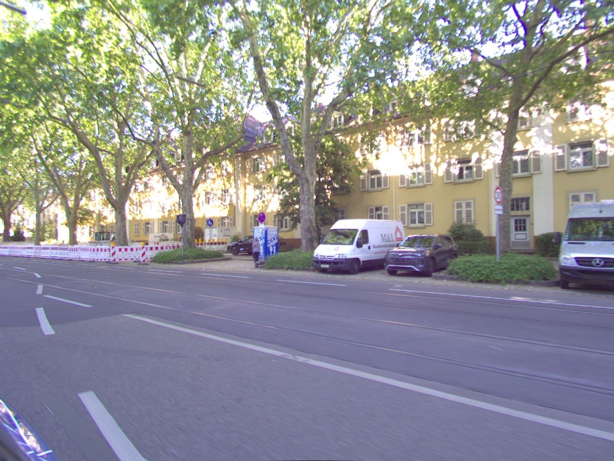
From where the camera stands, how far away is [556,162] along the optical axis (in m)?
22.6

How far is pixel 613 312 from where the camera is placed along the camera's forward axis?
7.30m

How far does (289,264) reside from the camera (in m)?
18.5

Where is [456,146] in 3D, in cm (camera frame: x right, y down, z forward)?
(1047, -566, 2642)

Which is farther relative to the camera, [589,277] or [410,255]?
[410,255]

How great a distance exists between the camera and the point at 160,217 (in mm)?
50510

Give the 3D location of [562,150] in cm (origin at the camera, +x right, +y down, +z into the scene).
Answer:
(1521, -463, 2236)

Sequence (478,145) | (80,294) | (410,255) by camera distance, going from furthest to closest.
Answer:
(478,145)
(410,255)
(80,294)

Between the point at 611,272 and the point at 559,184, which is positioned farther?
the point at 559,184

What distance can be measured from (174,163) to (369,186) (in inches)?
869

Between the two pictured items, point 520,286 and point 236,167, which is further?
point 236,167

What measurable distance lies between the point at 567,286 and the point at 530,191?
1437 cm

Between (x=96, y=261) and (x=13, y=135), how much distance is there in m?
12.0

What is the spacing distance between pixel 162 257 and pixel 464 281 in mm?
19771

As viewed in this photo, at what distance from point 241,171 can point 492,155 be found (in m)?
24.6

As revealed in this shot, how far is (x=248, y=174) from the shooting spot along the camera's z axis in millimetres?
40278

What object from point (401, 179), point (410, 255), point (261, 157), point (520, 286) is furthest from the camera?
point (261, 157)

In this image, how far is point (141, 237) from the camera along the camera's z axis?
2108 inches

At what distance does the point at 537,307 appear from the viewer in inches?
319

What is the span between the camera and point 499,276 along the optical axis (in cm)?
1229

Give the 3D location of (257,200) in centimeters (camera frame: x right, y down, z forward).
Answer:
(-510, -301, 3984)

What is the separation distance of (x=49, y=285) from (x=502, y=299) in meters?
14.6

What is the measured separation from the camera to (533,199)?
76.4 ft
